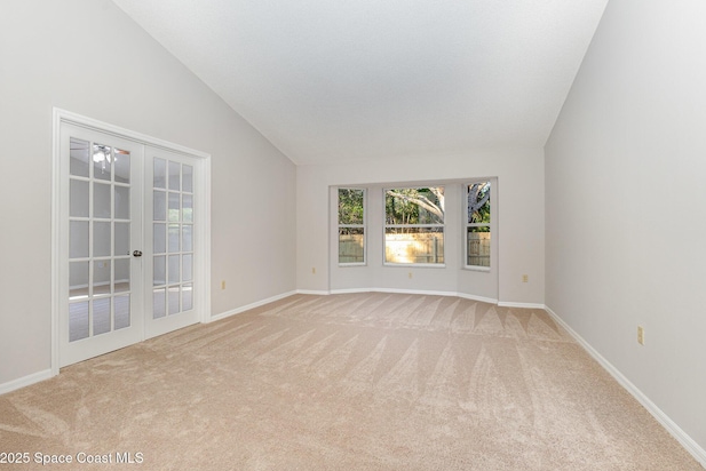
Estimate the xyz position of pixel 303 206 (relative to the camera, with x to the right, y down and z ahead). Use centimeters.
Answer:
(-90, -53, 630)

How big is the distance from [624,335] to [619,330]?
0.25ft

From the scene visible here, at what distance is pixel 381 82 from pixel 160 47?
2376mm

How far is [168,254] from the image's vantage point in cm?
381

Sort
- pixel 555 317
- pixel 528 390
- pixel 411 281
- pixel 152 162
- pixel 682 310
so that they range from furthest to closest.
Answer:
1. pixel 411 281
2. pixel 555 317
3. pixel 152 162
4. pixel 528 390
5. pixel 682 310

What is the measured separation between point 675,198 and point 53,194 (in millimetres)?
4164

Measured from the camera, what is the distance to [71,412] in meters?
2.10

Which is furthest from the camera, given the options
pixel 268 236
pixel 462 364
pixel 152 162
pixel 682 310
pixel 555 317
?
pixel 268 236

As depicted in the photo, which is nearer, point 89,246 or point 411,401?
point 411,401

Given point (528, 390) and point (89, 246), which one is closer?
point (528, 390)

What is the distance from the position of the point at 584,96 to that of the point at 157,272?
15.2ft

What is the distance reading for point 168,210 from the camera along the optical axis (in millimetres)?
3839

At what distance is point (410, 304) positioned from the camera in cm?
532

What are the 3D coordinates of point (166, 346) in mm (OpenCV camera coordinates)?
(-1792, 1073, 3318)

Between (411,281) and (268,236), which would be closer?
(268,236)

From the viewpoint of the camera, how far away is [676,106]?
183 centimetres

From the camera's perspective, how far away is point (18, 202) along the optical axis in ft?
8.18

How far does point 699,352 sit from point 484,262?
164 inches

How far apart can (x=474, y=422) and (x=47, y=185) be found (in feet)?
11.3

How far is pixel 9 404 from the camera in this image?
2208mm

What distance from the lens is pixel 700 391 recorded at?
5.40 ft

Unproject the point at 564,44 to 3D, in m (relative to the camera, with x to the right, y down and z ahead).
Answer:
(1.95, -1.77, 3.18)

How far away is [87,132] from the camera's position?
301cm
